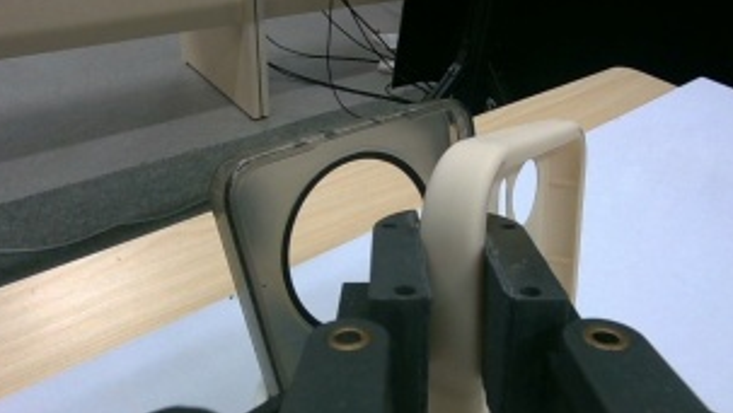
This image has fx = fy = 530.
Less than 4 cm between the lens and the cream phone case seen at x=456, y=266? Answer: Nope.
Tell me whether point x=620, y=141 is closer to the camera than point x=93, y=182. Answer: Yep.
From where the camera sits, does point x=243, y=117 lie nearer than point x=83, y=230? Answer: Nope.
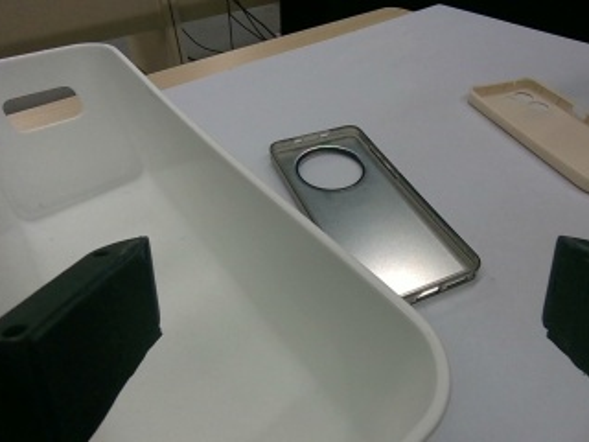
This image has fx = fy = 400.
Less than 40 cm between the lens and the bin seen at x=232, y=277? Answer: Yep.
Tell me whether point x=54, y=168 is closer to the camera than point x=571, y=126. Answer: Yep.
From where the camera sits, does point x=356, y=271 lie nearer than point x=45, y=76? Answer: Yep.
